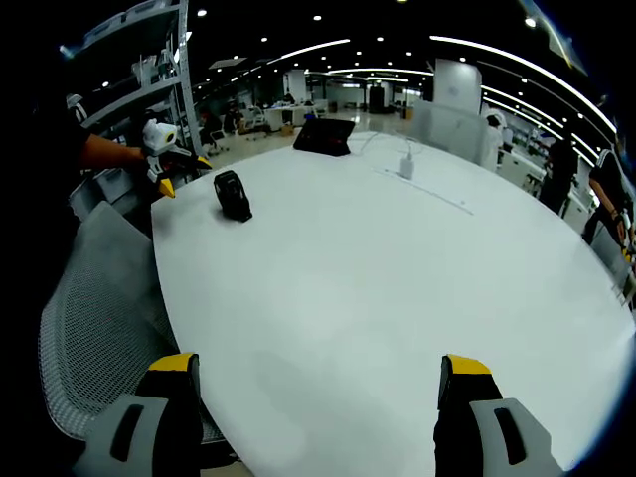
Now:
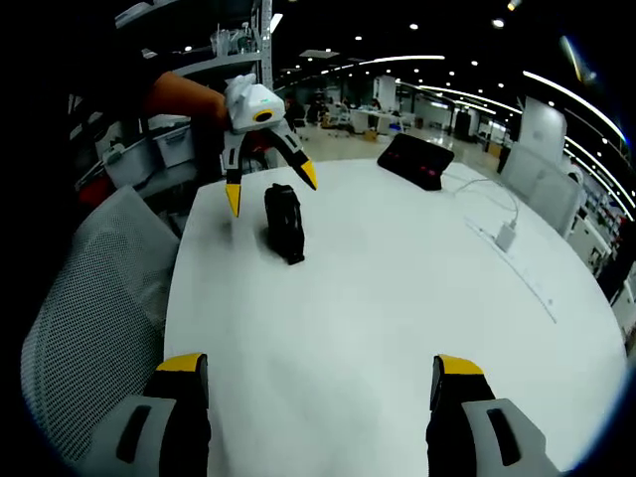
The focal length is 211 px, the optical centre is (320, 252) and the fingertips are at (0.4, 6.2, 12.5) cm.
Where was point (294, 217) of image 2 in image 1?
[239, 187]
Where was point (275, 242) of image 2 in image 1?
[228, 211]
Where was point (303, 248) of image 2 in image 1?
[250, 208]
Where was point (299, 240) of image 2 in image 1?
[246, 205]
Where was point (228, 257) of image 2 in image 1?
[195, 232]
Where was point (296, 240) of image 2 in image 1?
[244, 206]
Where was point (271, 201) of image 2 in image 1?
[219, 182]
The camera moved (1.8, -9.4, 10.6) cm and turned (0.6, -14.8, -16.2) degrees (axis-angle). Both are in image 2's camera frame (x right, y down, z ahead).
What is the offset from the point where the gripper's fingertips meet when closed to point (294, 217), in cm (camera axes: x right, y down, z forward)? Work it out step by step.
In image 1: (239, 187)
Lens distortion: too large to triangulate
Depth by eye ≈ 29.4 cm
Right of the camera = (x - centre x) · depth / focal length = (294 - 320) · 29.4 / 211 = -3.6 cm
Down from the camera = (y - centre y) · depth / focal length = (217 - 252) · 29.4 / 211 = -4.9 cm
From the fingertips = (right, down, depth) - fingertips = (-3.6, -4.9, 29.4) - (0.4, 6.2, 12.5) = (-4.0, -11.1, 16.9) cm
If I closed now, would that point be between the fingertips? no
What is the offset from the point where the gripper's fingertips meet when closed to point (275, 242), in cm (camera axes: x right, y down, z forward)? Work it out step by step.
In image 1: (228, 211)
Lens distortion: too large to triangulate
Depth by eye ≈ 31.0 cm
Right of the camera = (x - centre x) · depth / focal length = (275 - 320) · 31.0 / 211 = -6.6 cm
Down from the camera = (y - centre y) · depth / focal length = (242 - 252) · 31.0 / 211 = -1.5 cm
From the fingertips = (right, down, depth) - fingertips = (-6.6, -1.5, 31.0) - (0.4, 6.2, 12.5) = (-7.0, -7.7, 18.5) cm
If I closed now, would that point be between the fingertips? no
